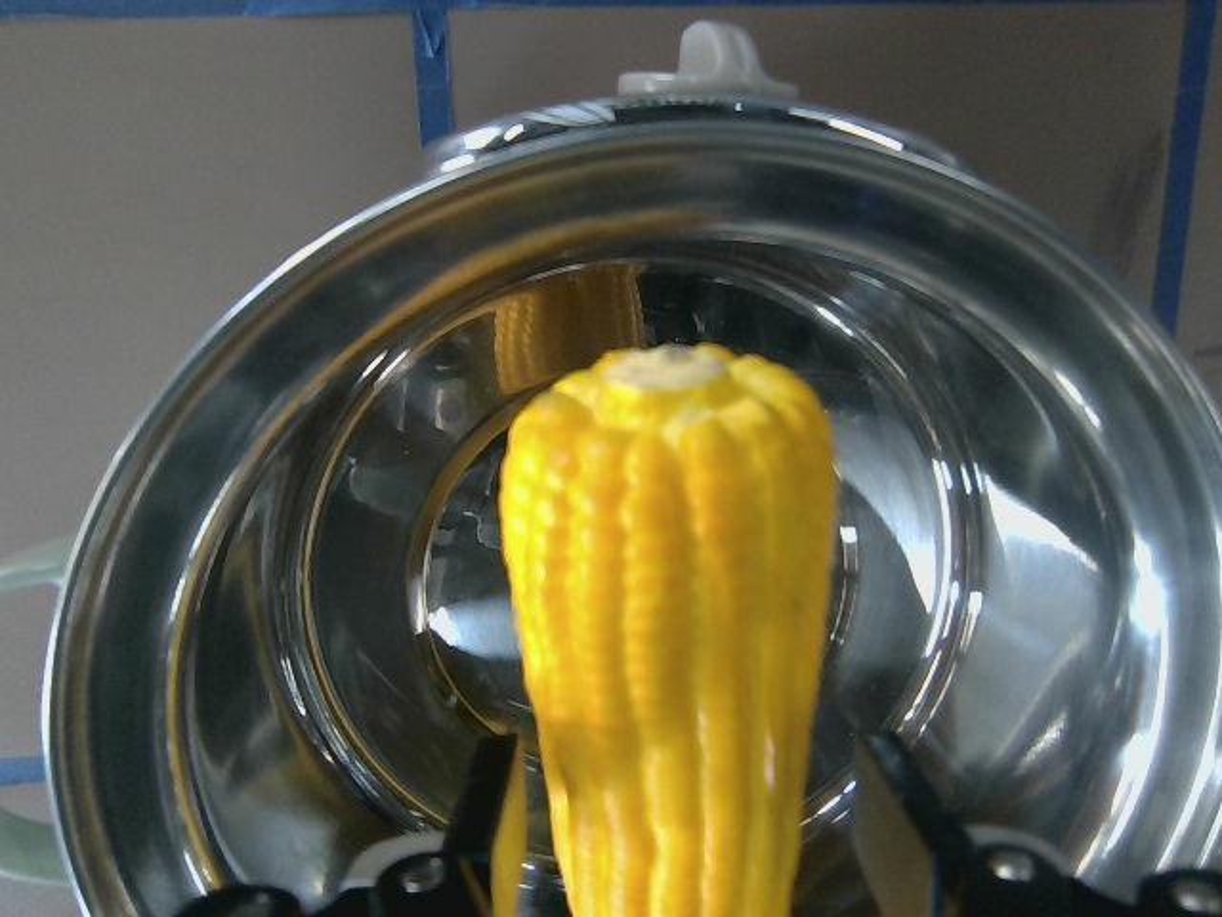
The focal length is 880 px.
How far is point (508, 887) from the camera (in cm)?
13.6
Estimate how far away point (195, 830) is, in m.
0.18
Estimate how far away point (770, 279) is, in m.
0.23
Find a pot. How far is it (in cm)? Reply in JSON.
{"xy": [281, 667], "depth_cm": 22.1}
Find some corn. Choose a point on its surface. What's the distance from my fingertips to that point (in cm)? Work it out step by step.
Where the fingertips would meet: at (684, 779), depth ≈ 16.0 cm
Corn: at (669, 476), depth ≈ 14.2 cm
Forward = object depth − fingertip depth = 14.2 − 16.0 = -1.8 cm
Right of the fingertips ≈ -0.4 cm
Down from the fingertips ≈ -5.5 cm
Distance = √(forward² + right² + down²) = √((-1.8)² + (-0.4)² + (-5.5)²) = 5.8 cm
